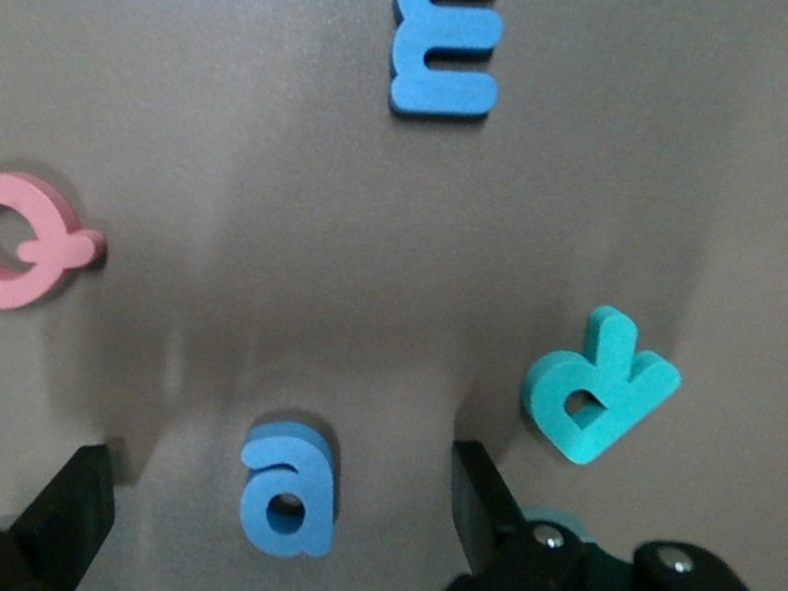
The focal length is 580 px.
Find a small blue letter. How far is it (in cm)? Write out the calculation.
Position in the image: (290, 488)
Endpoints: (287, 423), (287, 555)
Apparent span = 555 − 423 = 132 px
True span ≈ 3.2 cm
Depth = focal length × true span / apparent span = 580 × 3.2 / 132 = 14.1 cm
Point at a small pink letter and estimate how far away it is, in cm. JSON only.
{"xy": [64, 246], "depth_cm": 13.5}
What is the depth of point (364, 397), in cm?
14.8
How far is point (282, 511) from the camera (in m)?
0.148
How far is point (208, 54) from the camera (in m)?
0.136
